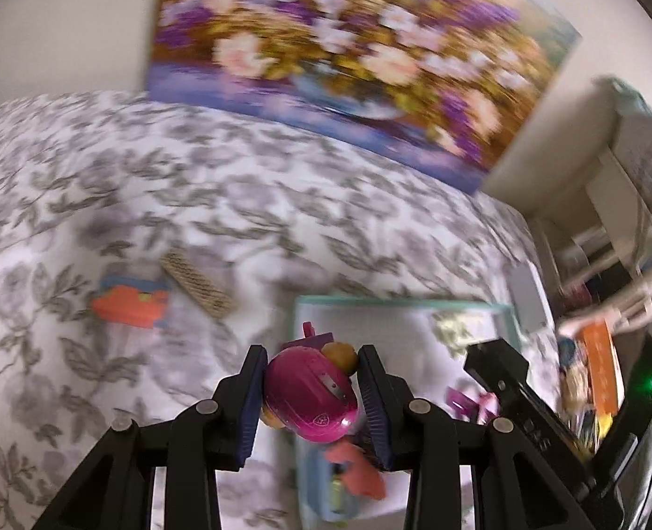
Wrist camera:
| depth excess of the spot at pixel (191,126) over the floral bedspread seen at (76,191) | 9.9 centimetres |
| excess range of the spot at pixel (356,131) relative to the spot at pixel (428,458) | 34.3 centimetres |
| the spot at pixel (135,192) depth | 26.1 centimetres |
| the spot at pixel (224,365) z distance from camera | 21.6 centimetres |
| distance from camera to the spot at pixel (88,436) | 14.2 centimetres |
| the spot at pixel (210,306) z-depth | 22.3 centimetres |
